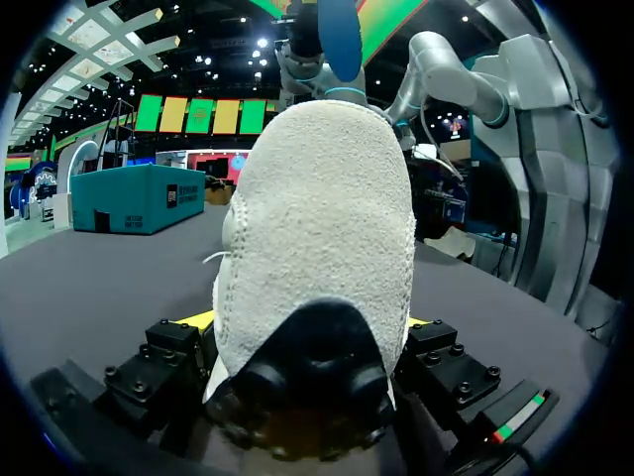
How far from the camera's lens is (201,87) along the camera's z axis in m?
4.402

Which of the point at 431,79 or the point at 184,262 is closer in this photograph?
the point at 184,262

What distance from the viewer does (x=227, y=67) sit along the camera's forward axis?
4220 millimetres

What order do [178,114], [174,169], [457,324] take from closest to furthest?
1. [457,324]
2. [174,169]
3. [178,114]

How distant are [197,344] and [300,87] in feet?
1.762

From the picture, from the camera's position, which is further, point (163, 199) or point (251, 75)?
point (251, 75)

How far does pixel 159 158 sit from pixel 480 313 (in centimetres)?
708.4

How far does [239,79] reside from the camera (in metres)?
4.586

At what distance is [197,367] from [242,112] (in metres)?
6.488

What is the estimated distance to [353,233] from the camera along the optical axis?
53 mm

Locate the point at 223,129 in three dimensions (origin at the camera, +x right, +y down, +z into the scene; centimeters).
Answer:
(-248.8, -309.2, 507.8)

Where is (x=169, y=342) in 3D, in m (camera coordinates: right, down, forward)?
(-0.051, 0.038, 0.057)

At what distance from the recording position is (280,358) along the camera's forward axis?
46 mm

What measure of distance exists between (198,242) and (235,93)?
642.4 cm

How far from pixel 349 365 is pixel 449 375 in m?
0.035

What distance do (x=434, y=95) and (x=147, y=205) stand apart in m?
0.666

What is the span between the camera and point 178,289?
0.172m

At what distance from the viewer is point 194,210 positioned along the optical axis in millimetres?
573

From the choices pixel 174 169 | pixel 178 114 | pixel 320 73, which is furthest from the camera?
pixel 178 114

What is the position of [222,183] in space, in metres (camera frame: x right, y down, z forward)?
(-1.359, -0.827, 2.980)

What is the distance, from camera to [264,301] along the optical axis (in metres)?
0.050

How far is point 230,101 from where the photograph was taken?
4.878 metres
